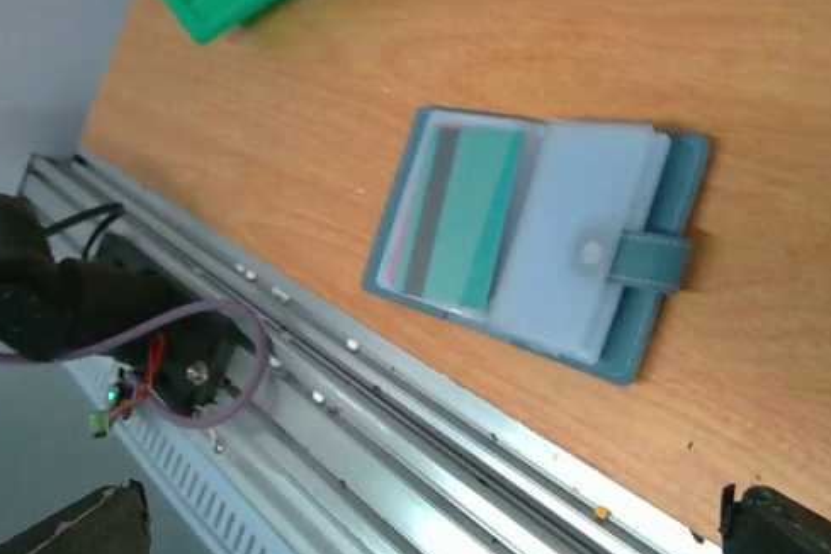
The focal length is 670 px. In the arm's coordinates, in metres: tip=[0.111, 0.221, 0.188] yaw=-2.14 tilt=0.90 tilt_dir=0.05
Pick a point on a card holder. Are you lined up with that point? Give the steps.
Card holder: at (531, 231)
Where the gripper would land if lowered vertically: (736, 477)
Gap right in the picture ≈ -0.071 m
Gap up in the picture ≈ 0.102 m
Picture right, in the arm's axes = (cos(yaw), sin(yaw)) = (cos(-2.14), sin(-2.14)) = (-0.539, -0.842)
Picture up, in the arm's axes = (-sin(yaw), cos(yaw)) = (0.842, -0.539)
Move = gap right × picture right + gap up × picture up = -0.071 × (-0.539, -0.842) + 0.102 × (0.842, -0.539) = (0.124, 0.005) m
New position = tip + move = (0.111, 0.221) + (0.124, 0.005) = (0.235, 0.226) m
Distance to move = √(0.124² + 0.005²) = 0.124 m
Lined up (within 0.02 m)? 0.124 ≥ 0.02, so no
